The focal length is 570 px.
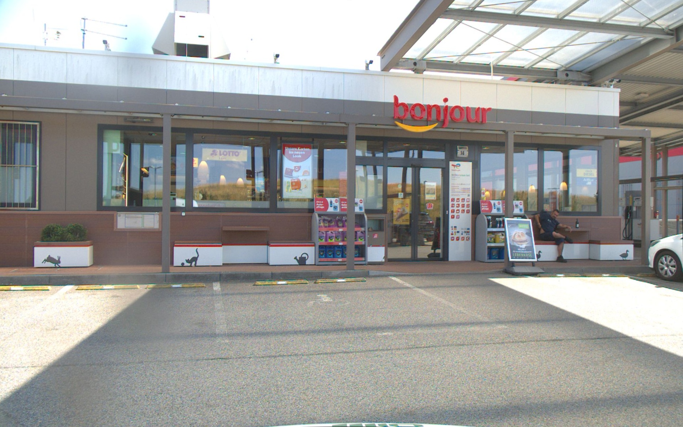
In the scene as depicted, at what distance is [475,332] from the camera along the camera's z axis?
7.01m

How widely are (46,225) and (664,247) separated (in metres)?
13.0

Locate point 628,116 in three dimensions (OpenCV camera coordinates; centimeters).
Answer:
(1208, -385, 2469)

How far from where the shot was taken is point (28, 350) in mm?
5898

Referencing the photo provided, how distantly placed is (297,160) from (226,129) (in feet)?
5.83

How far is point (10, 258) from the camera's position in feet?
38.3

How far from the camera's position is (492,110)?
14399 mm

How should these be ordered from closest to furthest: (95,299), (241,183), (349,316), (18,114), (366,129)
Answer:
(349,316)
(95,299)
(18,114)
(366,129)
(241,183)

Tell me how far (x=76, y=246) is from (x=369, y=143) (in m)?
8.06

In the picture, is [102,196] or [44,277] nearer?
[44,277]

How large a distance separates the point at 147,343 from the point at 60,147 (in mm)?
7327

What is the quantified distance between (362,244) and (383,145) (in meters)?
4.14

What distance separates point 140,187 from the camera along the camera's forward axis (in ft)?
54.7

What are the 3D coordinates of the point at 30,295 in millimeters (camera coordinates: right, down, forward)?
(-5133, 1325, 9307)

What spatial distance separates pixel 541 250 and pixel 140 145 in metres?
11.3

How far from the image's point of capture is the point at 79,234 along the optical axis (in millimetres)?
11830

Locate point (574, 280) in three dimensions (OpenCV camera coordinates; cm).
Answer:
(456, 134, 1151)

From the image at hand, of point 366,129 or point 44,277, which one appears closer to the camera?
point 44,277

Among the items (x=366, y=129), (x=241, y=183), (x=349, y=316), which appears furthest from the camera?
(x=241, y=183)

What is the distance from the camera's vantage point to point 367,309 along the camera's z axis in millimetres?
8336

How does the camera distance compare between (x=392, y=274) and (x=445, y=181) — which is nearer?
(x=392, y=274)

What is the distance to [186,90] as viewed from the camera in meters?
12.6

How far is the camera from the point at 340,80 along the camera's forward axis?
1353cm
